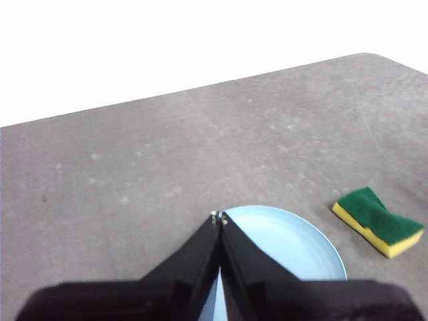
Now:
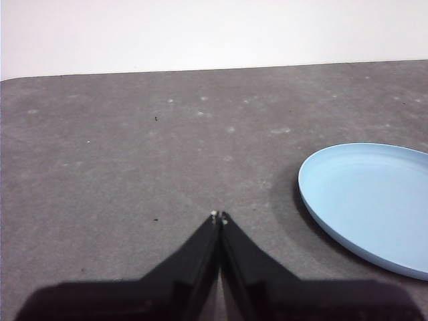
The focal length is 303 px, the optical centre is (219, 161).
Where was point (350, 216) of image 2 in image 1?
hidden
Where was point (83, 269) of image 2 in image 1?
out of view
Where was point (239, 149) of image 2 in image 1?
[133, 227]
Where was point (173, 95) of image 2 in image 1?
[62, 156]
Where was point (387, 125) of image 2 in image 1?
[263, 166]
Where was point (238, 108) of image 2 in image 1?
[131, 164]
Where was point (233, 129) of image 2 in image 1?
[126, 199]
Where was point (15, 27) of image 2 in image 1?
out of view
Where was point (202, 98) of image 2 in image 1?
[93, 156]
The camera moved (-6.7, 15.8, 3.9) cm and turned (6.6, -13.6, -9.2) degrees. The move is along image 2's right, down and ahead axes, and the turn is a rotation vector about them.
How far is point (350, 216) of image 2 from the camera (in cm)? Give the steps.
Same point in image 1: hidden, so can't triangulate
Depth by eye ≈ 31.1 cm
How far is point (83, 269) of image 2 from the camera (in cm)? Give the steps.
Same point in image 1: out of view, so can't triangulate
Depth by eye ≈ 25.6 cm
